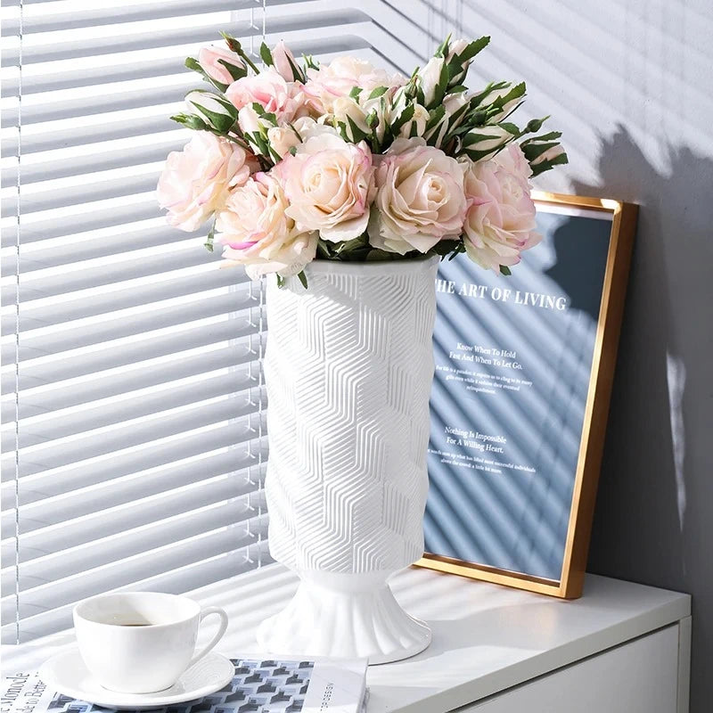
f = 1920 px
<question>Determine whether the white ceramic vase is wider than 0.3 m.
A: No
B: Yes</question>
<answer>A: No</answer>
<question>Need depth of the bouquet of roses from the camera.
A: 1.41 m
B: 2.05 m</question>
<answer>A: 1.41 m</answer>
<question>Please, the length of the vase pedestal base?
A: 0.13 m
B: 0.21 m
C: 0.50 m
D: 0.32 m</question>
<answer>A: 0.13 m</answer>
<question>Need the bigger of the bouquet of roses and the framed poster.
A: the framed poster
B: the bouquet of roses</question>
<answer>A: the framed poster</answer>
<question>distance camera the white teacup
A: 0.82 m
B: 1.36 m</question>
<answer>B: 1.36 m</answer>
